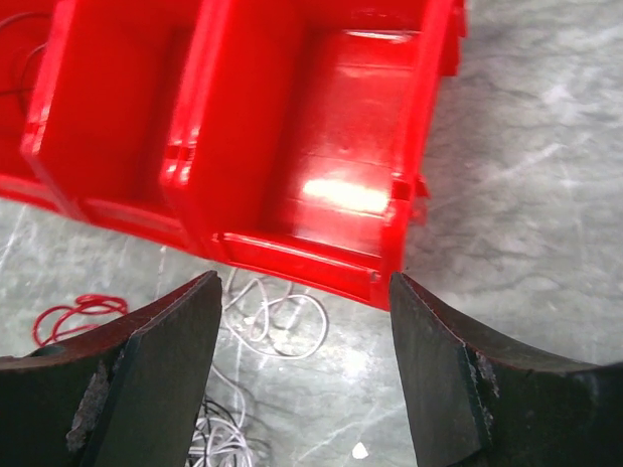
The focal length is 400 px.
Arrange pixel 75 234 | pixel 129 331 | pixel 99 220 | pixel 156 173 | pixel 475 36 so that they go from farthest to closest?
pixel 75 234
pixel 156 173
pixel 99 220
pixel 475 36
pixel 129 331

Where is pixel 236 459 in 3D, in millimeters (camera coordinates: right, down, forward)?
(-51, 152, 266)

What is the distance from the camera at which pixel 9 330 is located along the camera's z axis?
0.36 m

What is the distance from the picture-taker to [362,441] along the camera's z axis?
0.23 metres

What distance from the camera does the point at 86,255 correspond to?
0.34m

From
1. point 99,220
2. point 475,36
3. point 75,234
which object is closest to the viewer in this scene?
point 475,36

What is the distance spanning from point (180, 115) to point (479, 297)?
0.624 feet

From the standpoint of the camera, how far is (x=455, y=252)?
226mm

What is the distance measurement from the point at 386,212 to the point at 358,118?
0.11m

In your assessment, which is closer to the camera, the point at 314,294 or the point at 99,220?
the point at 314,294

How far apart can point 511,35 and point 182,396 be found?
0.816ft

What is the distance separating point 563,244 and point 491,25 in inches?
5.26

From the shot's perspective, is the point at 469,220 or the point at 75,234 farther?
the point at 75,234

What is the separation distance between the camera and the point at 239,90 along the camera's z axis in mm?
222

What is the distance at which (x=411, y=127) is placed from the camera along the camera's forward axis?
162 millimetres

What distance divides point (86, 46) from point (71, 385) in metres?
0.27

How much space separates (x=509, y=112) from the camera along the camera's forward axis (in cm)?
22.1

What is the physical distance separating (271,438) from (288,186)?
6.53 inches

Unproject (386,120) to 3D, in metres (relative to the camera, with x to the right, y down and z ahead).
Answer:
(0.047, -0.071, 0.246)

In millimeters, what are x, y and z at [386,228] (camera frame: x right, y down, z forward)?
(31, -2, 164)

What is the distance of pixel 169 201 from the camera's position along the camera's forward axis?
218mm

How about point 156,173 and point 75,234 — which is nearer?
point 156,173

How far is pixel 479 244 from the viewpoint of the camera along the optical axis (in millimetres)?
221
